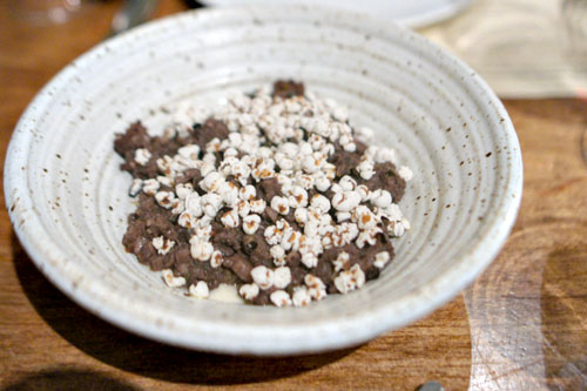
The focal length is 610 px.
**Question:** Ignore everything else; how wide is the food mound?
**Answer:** 97 mm

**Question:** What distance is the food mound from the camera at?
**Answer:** 222 mm

